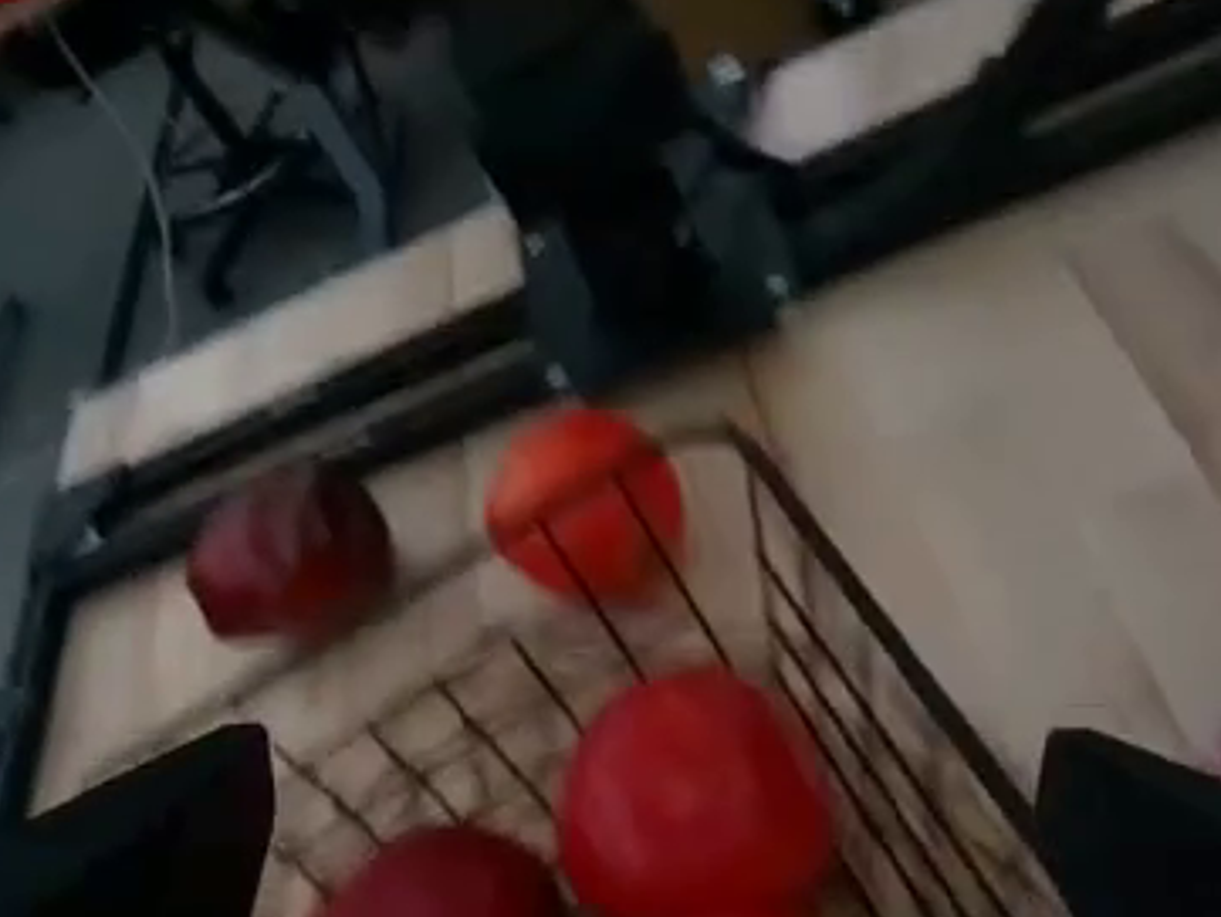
Please compute the straight-line distance between the large orange-red fruit at x=583, y=472 and the red apple at x=289, y=556.
A: 0.142 m B: 0.300 m
A: 0.142 m
What width must the gripper clear to close on the large orange-red fruit at x=583, y=472?
A: 0.074 m B: 0.109 m C: 0.242 m D: 0.163 m
A: 0.074 m
Measure the width of the red apple at x=289, y=556 from the image.
A: 0.088 m B: 0.175 m
A: 0.088 m
